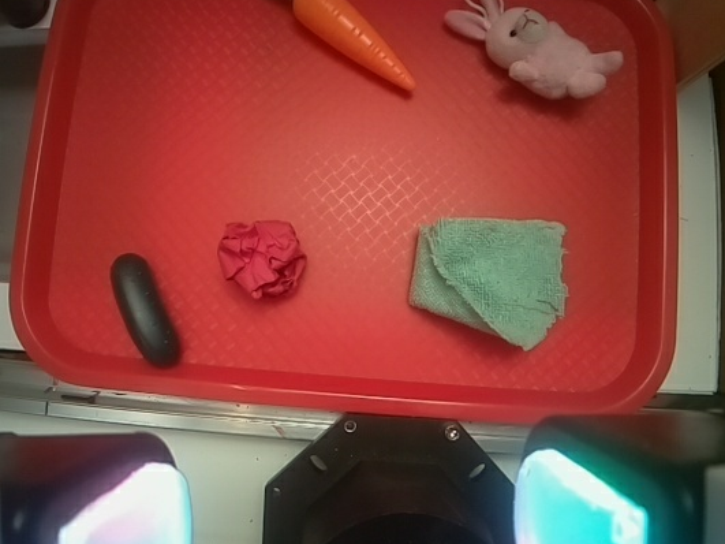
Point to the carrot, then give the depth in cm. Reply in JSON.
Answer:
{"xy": [344, 19], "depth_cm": 28.3}

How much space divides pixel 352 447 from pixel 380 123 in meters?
0.21

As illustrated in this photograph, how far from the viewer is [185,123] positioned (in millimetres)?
296

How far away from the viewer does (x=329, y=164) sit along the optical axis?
0.30 metres

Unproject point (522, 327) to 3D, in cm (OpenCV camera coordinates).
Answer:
(9.8, 3.4, 27.8)

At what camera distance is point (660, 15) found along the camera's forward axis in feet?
0.98

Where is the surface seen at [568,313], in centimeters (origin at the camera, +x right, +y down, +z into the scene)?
(13.3, 2.7, 29.2)

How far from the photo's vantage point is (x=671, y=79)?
0.969ft

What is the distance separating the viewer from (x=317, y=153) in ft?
0.97

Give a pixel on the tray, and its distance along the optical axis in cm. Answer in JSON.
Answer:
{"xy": [75, 161], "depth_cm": 29.2}

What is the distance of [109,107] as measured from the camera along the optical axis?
29.6 centimetres

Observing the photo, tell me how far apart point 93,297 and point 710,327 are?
0.41 meters

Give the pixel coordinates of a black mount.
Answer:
[387, 517]

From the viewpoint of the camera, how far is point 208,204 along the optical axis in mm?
292

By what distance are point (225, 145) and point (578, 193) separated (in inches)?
9.20

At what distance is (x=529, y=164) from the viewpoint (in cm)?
30.1

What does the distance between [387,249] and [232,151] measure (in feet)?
0.40
